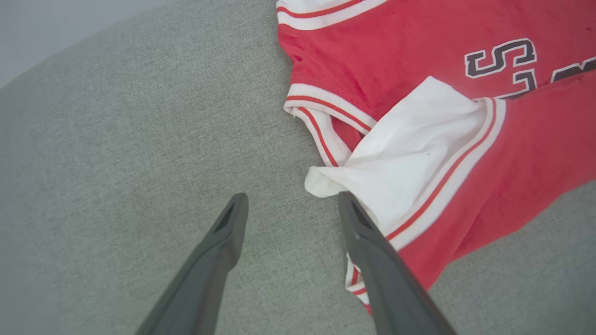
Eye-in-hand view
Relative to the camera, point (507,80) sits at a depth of 0.189 meters.
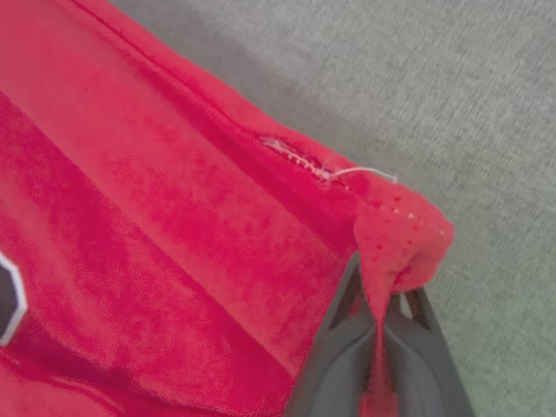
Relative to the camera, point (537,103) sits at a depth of 0.135 meters.
